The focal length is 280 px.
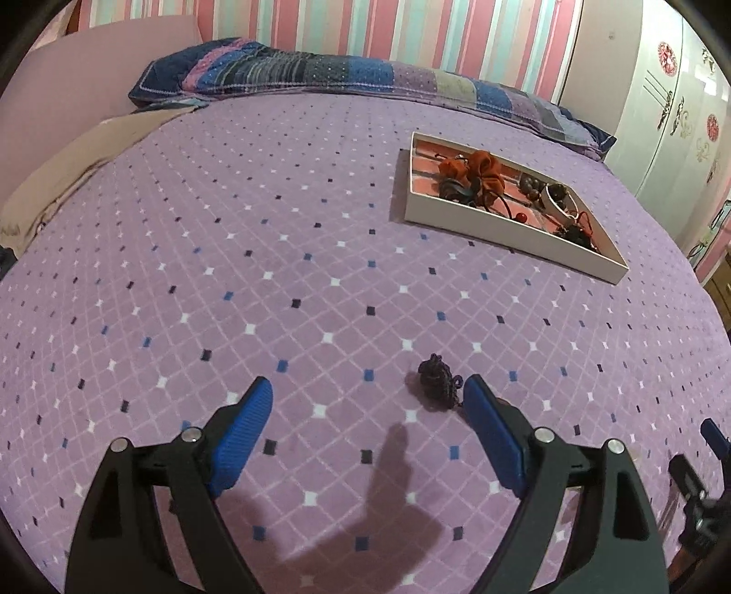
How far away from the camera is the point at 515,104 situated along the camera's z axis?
2.740ft

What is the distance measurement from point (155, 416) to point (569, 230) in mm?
500

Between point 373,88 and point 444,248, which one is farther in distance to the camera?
point 373,88

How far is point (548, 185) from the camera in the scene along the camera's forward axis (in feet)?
1.171

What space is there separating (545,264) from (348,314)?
0.792ft

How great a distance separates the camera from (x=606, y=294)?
26.6 centimetres

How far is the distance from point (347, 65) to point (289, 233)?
95.7cm

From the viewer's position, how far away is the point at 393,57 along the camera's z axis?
1139 mm

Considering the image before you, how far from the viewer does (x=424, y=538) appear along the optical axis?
0.108 meters

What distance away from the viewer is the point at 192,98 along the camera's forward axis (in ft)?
2.318

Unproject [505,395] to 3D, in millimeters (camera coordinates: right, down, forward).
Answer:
(97, 66, 172)

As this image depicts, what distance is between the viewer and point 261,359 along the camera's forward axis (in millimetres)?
167

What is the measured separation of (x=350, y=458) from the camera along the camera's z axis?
13.6 cm

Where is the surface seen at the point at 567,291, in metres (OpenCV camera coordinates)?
(0.223, -0.009, 0.254)

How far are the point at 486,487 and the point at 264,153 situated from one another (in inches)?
19.25

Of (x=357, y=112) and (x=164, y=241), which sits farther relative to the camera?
(x=357, y=112)

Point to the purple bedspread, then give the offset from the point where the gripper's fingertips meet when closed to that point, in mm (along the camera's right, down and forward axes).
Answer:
(274, 256), offset (-78, -72, 100)

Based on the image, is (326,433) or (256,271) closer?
(326,433)
